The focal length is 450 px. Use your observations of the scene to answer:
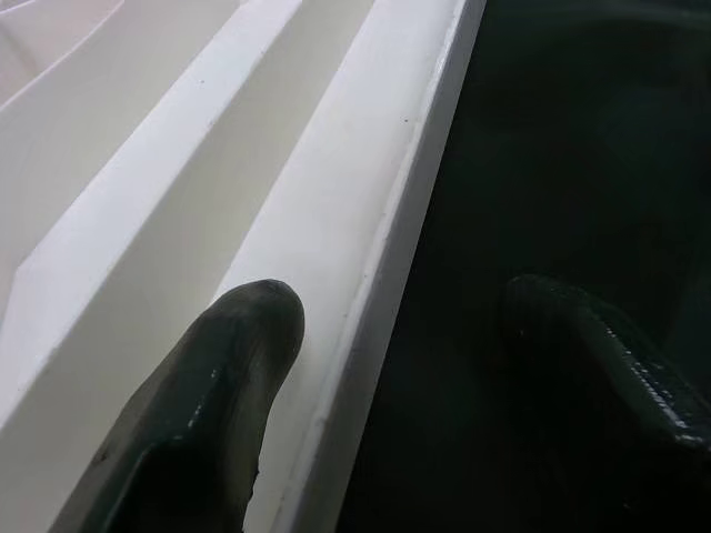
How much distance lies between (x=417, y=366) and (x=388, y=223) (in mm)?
33

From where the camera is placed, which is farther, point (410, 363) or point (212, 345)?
point (410, 363)

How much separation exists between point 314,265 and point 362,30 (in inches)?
4.40

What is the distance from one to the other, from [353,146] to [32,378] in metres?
0.107

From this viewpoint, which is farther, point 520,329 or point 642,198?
point 642,198

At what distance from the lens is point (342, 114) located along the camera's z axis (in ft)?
0.527

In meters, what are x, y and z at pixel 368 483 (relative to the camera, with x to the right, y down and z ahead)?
(0.002, 0.044, 0.090)

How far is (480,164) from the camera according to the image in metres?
0.132

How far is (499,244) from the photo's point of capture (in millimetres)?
116

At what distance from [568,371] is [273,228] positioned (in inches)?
3.61

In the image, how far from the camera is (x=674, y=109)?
5.28 inches

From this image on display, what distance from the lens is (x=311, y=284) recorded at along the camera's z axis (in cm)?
12.0

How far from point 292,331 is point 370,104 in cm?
9.9

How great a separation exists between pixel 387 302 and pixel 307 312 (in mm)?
22

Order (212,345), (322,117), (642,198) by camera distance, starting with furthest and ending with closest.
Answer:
(322,117), (642,198), (212,345)

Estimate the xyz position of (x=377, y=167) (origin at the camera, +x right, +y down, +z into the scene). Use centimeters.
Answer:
(0.5, -3.0, 13.9)

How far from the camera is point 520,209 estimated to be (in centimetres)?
12.0

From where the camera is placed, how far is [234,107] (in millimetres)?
135

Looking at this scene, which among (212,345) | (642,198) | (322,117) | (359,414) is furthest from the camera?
(322,117)

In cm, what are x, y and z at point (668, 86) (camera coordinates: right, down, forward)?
(9.6, -5.6, 14.0)

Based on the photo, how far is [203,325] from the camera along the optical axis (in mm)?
72

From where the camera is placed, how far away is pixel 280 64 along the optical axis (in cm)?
15.2
